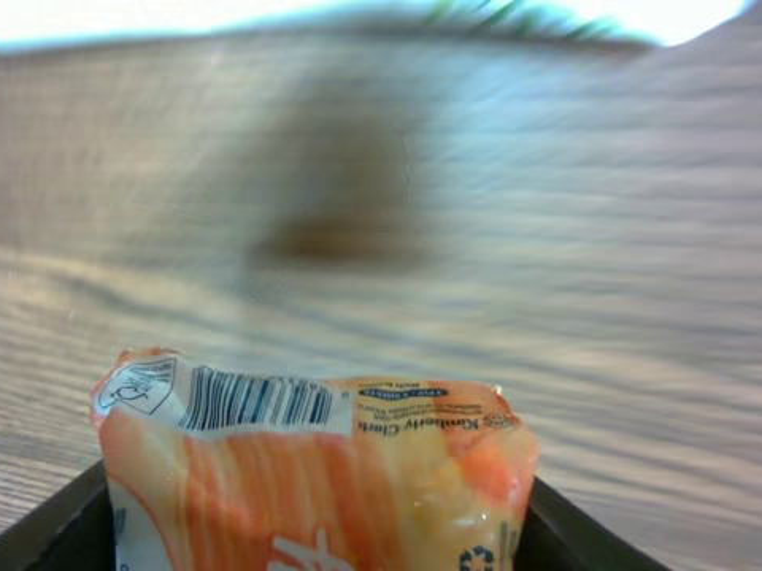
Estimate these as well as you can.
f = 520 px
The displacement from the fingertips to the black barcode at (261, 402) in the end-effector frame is 0.006 m left, 0.028 m up and 0.016 m back.
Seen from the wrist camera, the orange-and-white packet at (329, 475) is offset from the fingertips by 0.003 m right.
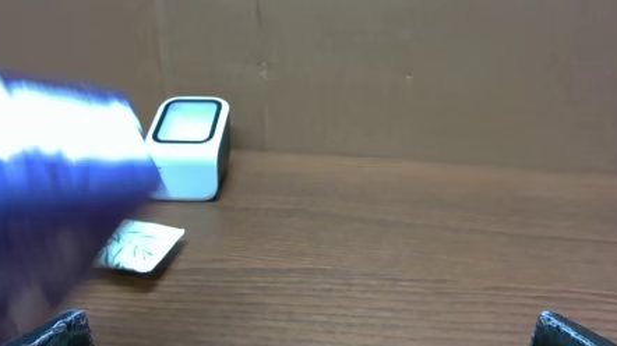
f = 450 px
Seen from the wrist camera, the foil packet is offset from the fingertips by 0.148 m left.
